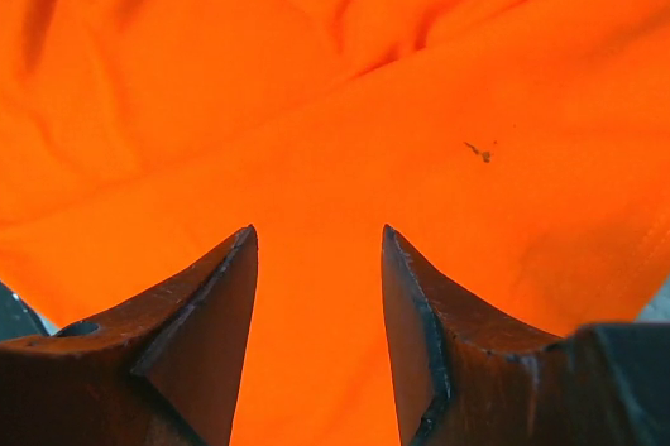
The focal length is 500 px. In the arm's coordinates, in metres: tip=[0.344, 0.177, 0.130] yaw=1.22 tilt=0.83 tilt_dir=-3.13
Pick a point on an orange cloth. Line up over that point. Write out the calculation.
Orange cloth: pixel (168, 62)
Spot straight below the gripper: (407, 191)
Offset right in the image ~ -0.148 m
Offset up in the image ~ 0.072 m
Image right, in the arm's axes = (cos(yaw), sin(yaw)) = (cos(1.22), sin(1.22)) = (0.344, 0.939)
Image up, in the arm's axes = (-sin(yaw), cos(yaw)) = (-0.939, 0.344)
Move = offset right * image right + offset up * image up = -0.148 * (0.344, 0.939) + 0.072 * (-0.939, 0.344) = (-0.119, -0.114) m
New position = tip + move = (0.344, 0.177) + (-0.119, -0.114) = (0.225, 0.063) m
Distance to move = sqrt((-0.119)**2 + (-0.114)**2) = 0.165 m
Lined up to begin with (within 0.02 m)? 0.165 >= 0.02, so no
